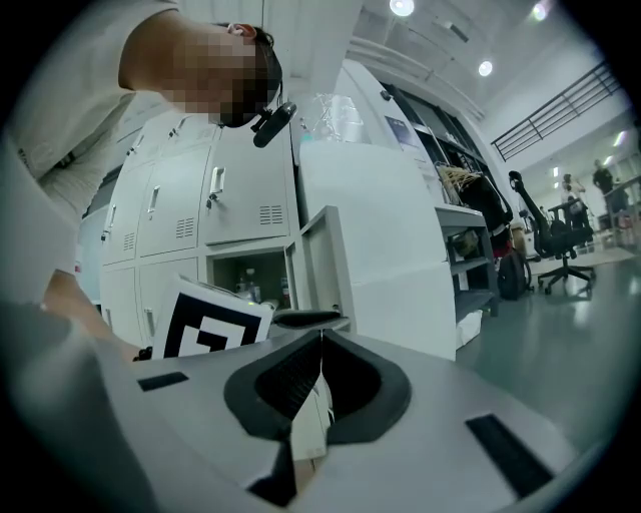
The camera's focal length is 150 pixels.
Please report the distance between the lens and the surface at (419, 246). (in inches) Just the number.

18.3

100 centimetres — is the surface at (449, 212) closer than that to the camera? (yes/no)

Yes.

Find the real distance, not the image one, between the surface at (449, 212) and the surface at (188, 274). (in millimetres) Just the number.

1134

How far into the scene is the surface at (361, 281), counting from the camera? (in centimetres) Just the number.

40.5

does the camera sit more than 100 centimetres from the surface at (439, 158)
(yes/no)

Yes.

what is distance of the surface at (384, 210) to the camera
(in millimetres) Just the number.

457

